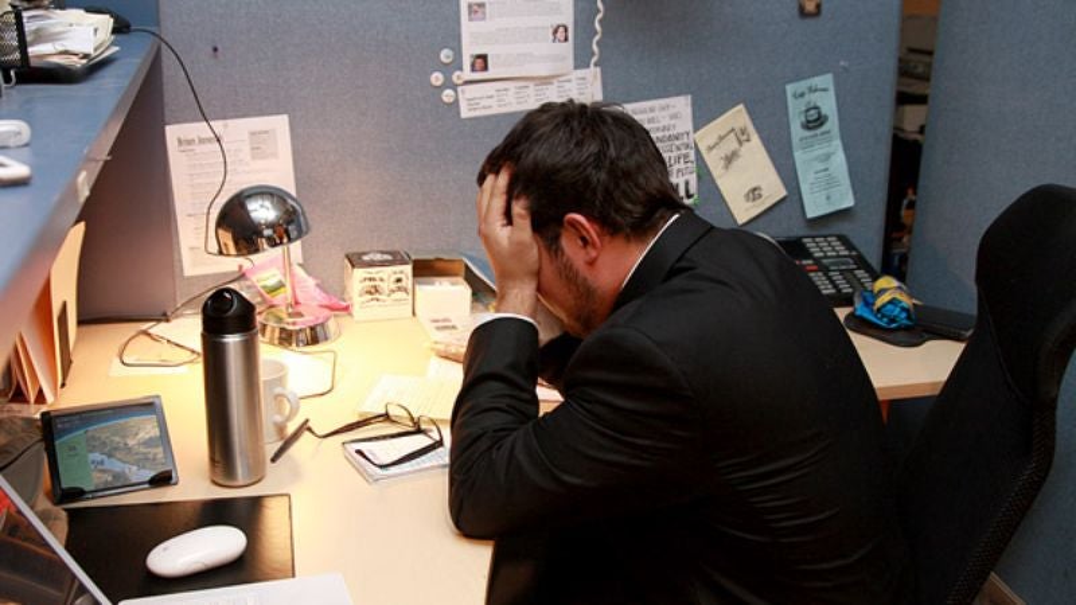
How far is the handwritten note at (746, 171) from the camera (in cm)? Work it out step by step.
Edges: (716, 117), (763, 212)
Real span parallel to the image plane ≈ 20.7 cm
Span in the image = sqrt((763 - 716)^2 + (212 - 117)^2) = 106 px
Focal length ≈ 1060 px
Depth = focal length * real span / span in the image = 1060 * 20.7 / 106 = 207.0 cm
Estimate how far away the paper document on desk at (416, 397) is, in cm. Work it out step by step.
Edges: (367, 393), (455, 401)
Real span parallel to the image plane ≈ 12.7 cm
Span in the image = sqrt((455 - 367)^2 + (401 - 393)^2) = 88 px
Depth = focal length * real span / span in the image = 1060 * 12.7 / 88 = 153.0 cm
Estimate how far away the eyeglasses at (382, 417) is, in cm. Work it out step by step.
Edges: (269, 460), (439, 427)
Real span parallel to the image plane ≈ 23.5 cm
Span in the image = sqrt((439 - 269)^2 + (460 - 427)^2) = 173 px
Depth = focal length * real span / span in the image = 1060 * 23.5 / 173 = 144.0 cm
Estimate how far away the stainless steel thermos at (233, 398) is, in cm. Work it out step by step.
Edges: (226, 286), (239, 487)
Real span parallel to the image plane ≈ 23.3 cm
Span in the image = sqrt((239 - 226)^2 + (487 - 286)^2) = 201 px
Depth = focal length * real span / span in the image = 1060 * 23.3 / 201 = 122.9 cm
